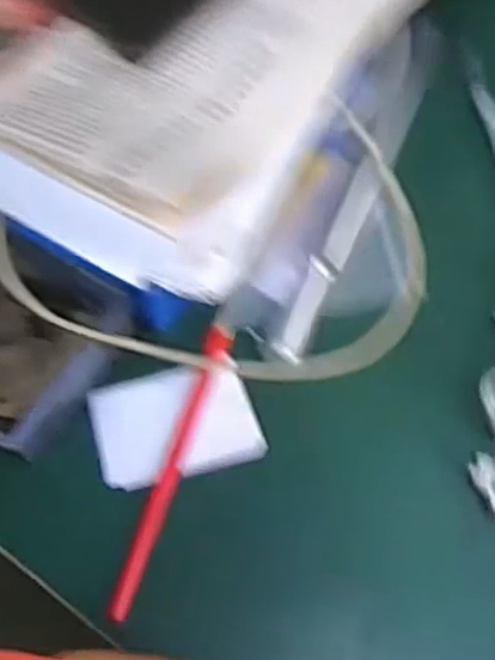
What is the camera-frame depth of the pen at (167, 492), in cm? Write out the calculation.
Edges: (227, 326), (115, 626)
Actual span parallel to the image plane: about 16.7 cm
Span in the image = sqrt((227 - 115)^2 + (626 - 326)^2) = 320 px
Focal length: about 810 px
Depth = focal length * actual span / span in the image = 810 * 16.7 / 320 = 42.3 cm
